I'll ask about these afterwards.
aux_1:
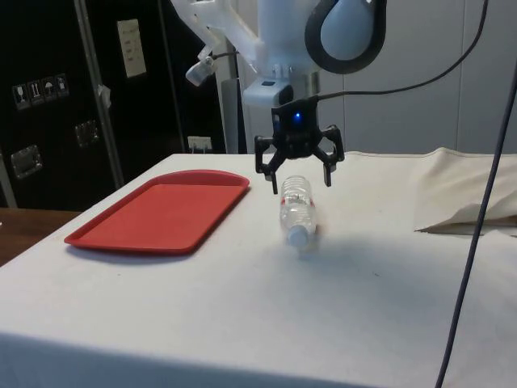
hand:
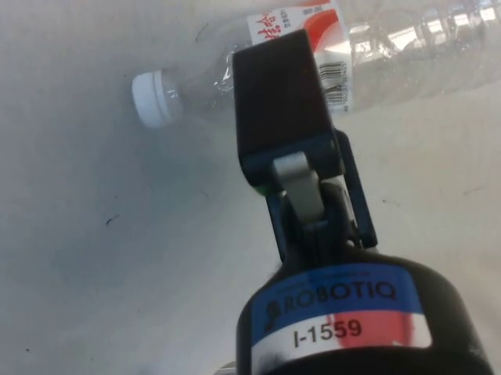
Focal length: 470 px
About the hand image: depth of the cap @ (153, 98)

10.6 in.

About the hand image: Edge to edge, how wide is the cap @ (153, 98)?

1.0 in.

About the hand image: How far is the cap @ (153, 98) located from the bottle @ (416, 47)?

5.6 in.

